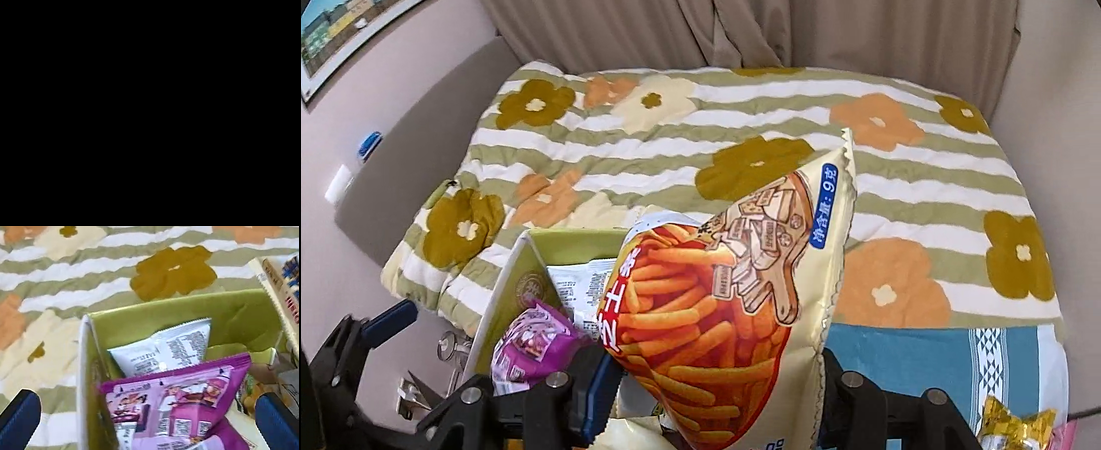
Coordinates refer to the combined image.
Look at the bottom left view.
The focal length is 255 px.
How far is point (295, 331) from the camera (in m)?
0.18
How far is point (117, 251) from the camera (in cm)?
87.8
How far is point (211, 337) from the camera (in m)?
0.31
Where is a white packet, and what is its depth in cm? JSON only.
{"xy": [170, 349], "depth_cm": 26.9}
